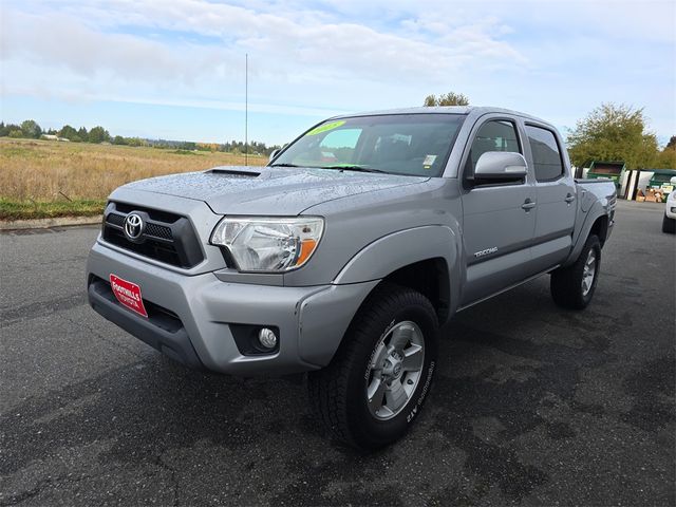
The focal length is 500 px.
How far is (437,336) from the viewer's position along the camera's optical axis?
8.82 ft

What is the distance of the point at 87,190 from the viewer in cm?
1158

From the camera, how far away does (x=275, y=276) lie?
202 cm

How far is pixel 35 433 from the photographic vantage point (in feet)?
8.13

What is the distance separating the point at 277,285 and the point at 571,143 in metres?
38.6

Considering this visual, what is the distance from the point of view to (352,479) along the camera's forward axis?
7.33 ft

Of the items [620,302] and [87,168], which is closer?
[620,302]

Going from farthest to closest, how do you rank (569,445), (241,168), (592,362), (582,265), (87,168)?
1. (87,168)
2. (582,265)
3. (592,362)
4. (241,168)
5. (569,445)

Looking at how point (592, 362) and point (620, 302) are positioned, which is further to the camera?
point (620, 302)

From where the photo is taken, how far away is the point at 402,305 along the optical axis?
2.36 meters

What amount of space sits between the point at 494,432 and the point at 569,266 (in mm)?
2606

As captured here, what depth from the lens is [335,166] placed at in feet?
10.6

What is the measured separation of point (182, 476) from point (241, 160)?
91.7 feet

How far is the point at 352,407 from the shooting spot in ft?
7.30

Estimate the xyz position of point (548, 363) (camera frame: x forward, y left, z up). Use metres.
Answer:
(3.60, -1.53, -0.80)

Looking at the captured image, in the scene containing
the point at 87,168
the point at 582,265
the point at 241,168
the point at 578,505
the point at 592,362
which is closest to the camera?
the point at 578,505

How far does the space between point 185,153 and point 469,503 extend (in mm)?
64646

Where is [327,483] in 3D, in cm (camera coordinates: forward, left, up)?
(220, 4, -102)

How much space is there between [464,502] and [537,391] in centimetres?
129

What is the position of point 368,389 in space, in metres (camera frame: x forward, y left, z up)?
(2.37, -0.14, -0.65)

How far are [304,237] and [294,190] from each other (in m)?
0.35

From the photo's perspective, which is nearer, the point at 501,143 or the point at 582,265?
the point at 501,143

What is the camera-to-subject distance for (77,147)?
190 ft
